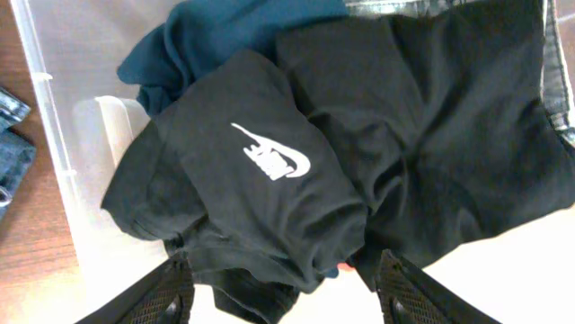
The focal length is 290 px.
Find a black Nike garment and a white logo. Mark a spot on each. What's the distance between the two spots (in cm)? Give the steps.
Black Nike garment: at (266, 216), depth ≈ 17.8 cm
White logo: at (264, 156), depth ≈ 17.3 cm
Offset in the image plane ≈ 3.7 cm
Depth offset = 17.8 − 17.3 = 0.5 cm
Straight-line distance = √(offset in the image plane² + depth offset²) = √(3.7² + 0.5²) = 3.7 cm
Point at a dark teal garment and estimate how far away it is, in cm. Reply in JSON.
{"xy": [210, 28], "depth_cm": 21.8}
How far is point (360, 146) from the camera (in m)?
0.20
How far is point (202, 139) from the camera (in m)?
0.18
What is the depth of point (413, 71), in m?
0.21
